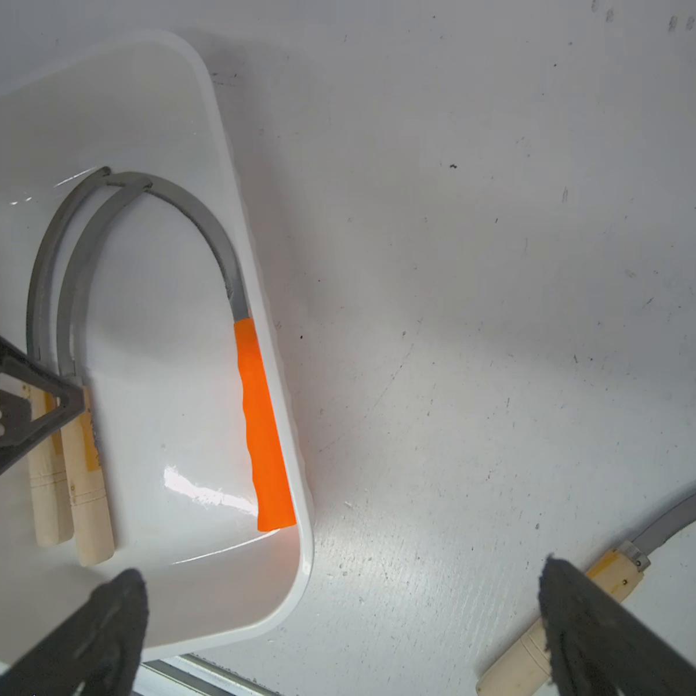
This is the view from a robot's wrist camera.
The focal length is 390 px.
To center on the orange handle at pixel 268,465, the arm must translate left.
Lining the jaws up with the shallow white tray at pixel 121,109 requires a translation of 0.141 m to the left and 0.112 m up.
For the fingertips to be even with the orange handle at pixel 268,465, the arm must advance 0.150 m.
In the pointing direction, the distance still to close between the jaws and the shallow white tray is 0.267 m.
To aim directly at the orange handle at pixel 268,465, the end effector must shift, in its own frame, down.
